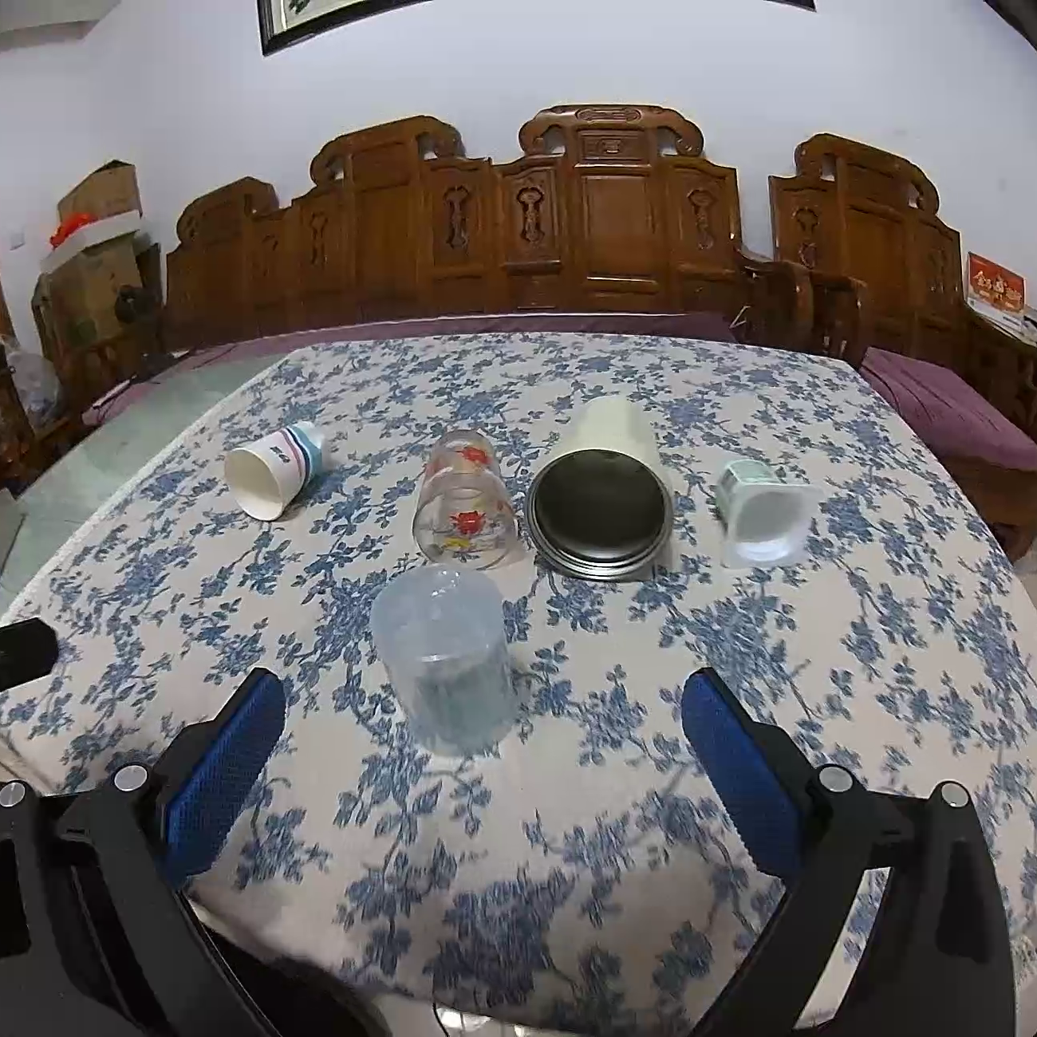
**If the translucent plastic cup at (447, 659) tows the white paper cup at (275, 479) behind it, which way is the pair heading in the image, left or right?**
Right

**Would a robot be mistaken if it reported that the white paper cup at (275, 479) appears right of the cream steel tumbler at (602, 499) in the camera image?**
Yes

